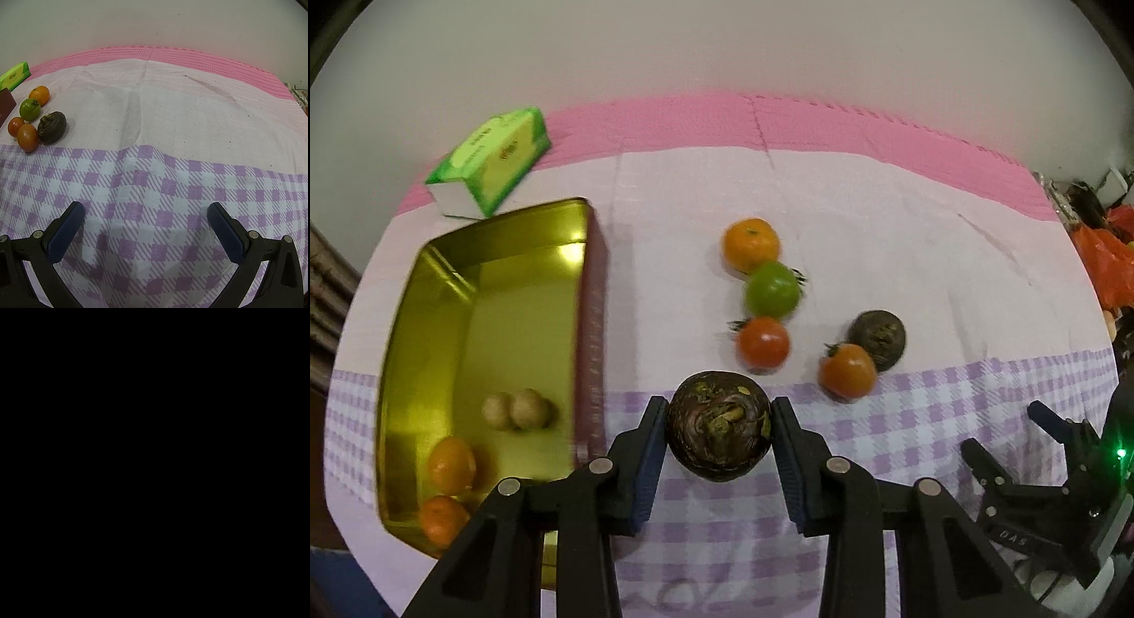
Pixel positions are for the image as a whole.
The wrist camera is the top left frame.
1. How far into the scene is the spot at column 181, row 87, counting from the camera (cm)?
Roughly 21.2 cm.
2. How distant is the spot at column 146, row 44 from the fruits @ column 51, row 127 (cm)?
Roughly 39.0 cm.
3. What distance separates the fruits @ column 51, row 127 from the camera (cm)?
Roughly 13.3 cm.
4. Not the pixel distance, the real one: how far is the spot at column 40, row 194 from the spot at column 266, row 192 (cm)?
Roughly 23.9 cm.
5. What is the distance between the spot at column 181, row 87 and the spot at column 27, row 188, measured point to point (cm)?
Roughly 25.0 cm.
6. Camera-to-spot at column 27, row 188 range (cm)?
Roughly 11.1 cm.
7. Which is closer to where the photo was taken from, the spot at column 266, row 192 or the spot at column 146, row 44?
The spot at column 266, row 192.
